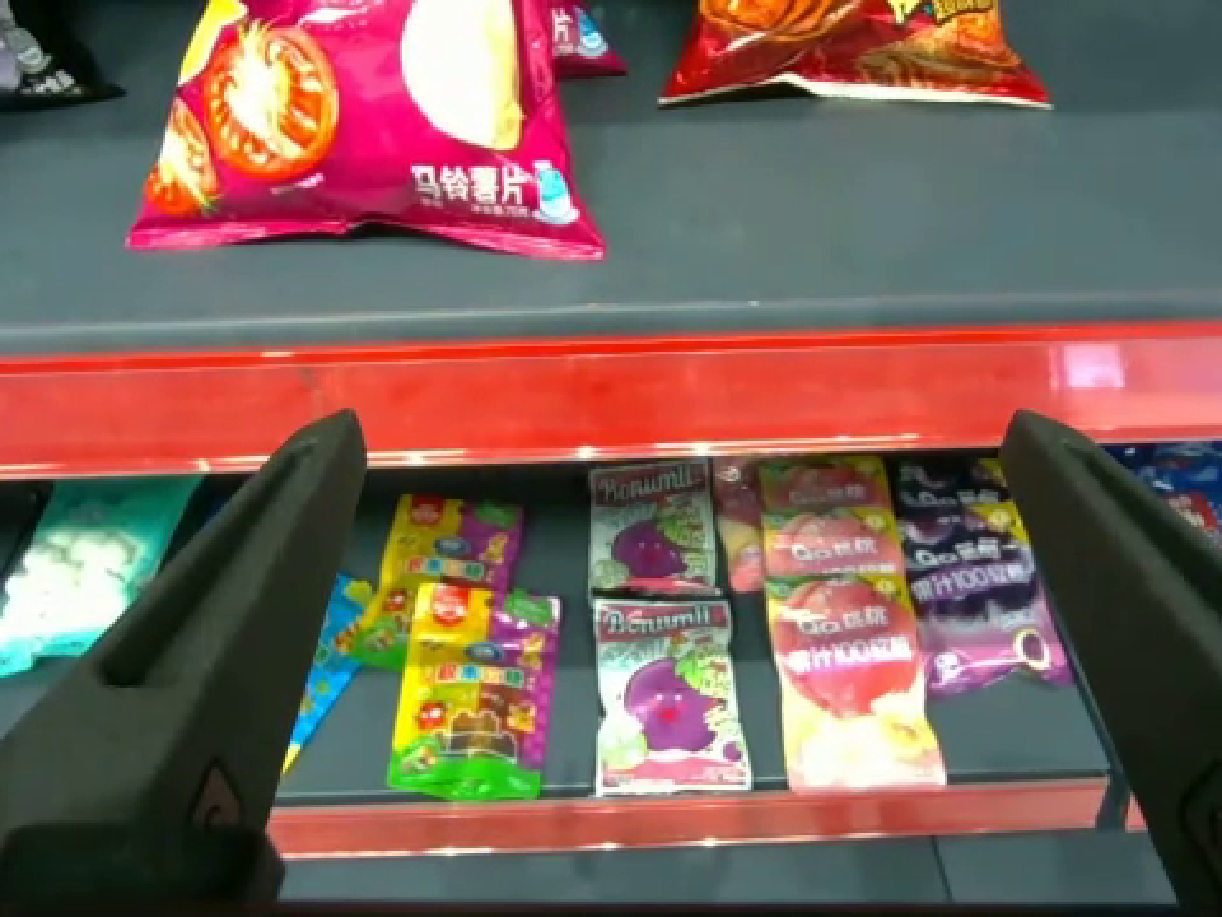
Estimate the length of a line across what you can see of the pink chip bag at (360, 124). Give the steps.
True size ≈ 14.4 cm
Opposite edges: (167, 120), (566, 130)
Apparent size = √((566 - 167)² + (130 - 120)²) = 399 px
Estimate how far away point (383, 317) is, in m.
0.266
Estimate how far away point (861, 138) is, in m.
0.350
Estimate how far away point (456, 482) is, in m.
0.756
